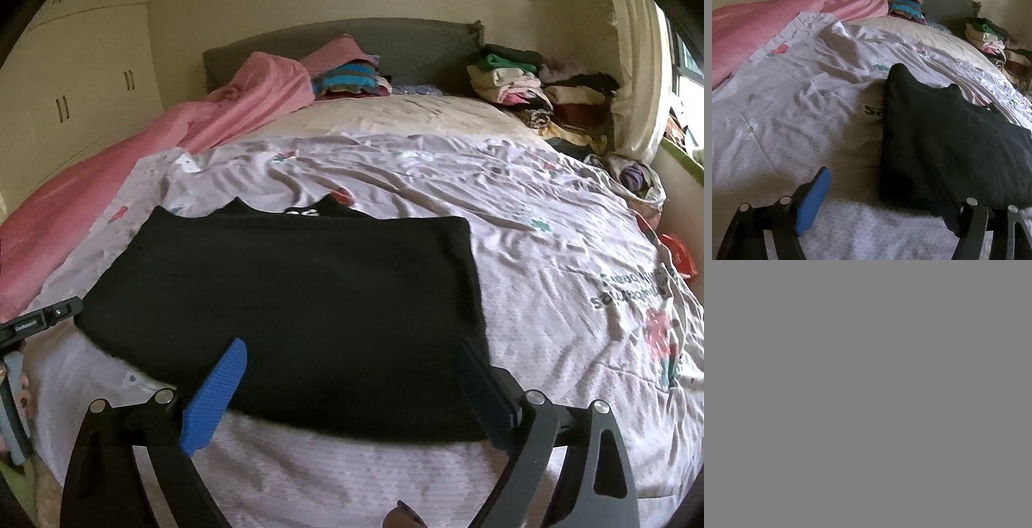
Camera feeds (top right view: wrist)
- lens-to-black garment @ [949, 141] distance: 185 mm
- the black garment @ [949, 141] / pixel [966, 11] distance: 2138 mm
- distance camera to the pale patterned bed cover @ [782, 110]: 195 mm
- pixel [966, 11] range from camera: 1262 mm
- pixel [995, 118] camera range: 271 mm
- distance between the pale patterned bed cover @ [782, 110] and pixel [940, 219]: 243 mm
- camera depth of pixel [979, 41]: 1193 mm
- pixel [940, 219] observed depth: 137 mm
